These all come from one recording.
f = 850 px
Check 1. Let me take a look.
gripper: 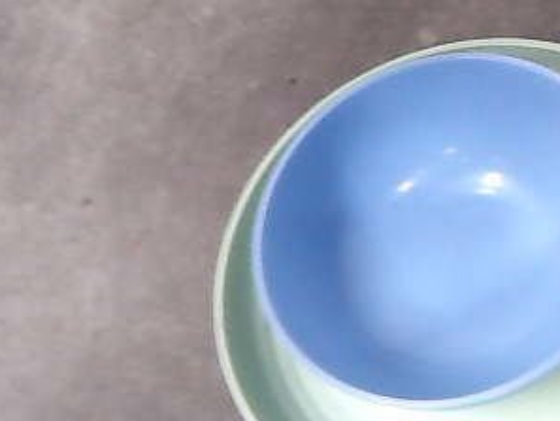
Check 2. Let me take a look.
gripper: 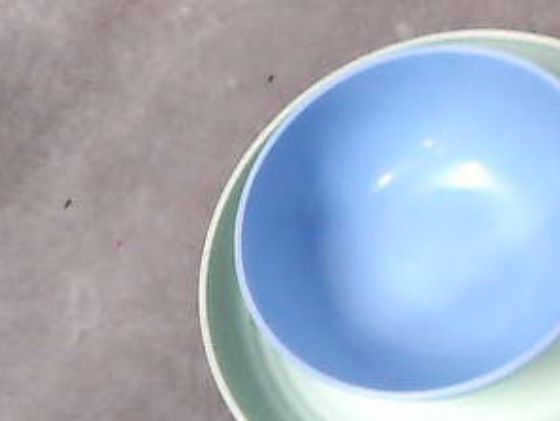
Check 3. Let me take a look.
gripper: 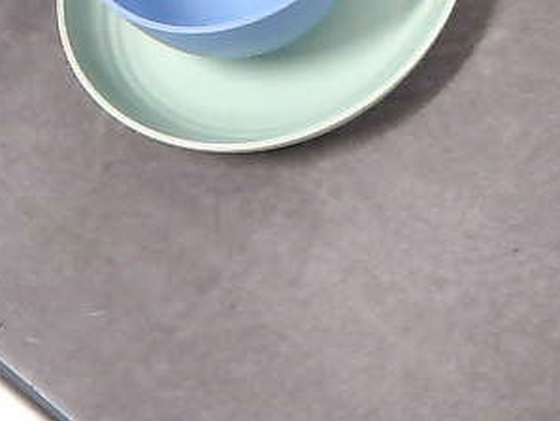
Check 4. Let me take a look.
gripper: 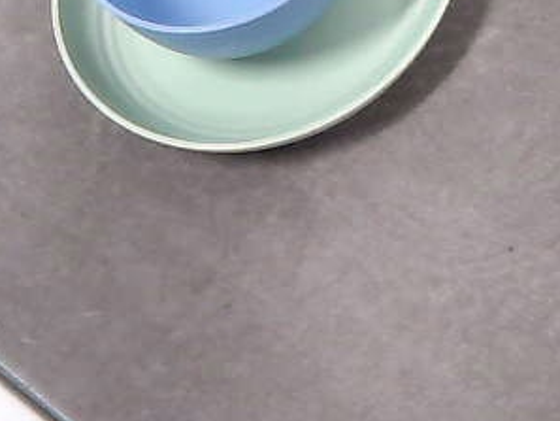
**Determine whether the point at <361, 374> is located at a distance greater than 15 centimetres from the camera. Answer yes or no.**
Yes.

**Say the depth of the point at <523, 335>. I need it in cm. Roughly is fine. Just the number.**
33

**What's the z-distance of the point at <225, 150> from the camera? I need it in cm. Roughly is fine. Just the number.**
37

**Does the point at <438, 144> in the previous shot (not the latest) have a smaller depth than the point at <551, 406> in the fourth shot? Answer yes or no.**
No.

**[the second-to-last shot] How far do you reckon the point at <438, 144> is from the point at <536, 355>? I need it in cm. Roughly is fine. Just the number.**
10

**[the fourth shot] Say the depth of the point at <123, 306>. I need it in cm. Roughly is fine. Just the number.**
38

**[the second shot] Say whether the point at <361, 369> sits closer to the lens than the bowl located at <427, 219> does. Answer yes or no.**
Yes.

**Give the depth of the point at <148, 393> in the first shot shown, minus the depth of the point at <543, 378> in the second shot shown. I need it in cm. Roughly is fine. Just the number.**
7

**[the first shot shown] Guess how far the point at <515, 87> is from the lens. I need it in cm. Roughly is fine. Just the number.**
32

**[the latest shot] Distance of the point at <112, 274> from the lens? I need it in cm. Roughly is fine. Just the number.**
39

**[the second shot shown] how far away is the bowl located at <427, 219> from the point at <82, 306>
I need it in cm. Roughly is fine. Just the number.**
17

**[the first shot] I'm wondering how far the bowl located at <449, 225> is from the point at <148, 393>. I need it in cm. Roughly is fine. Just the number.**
15

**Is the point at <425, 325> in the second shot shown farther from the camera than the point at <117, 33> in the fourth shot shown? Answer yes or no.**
No.

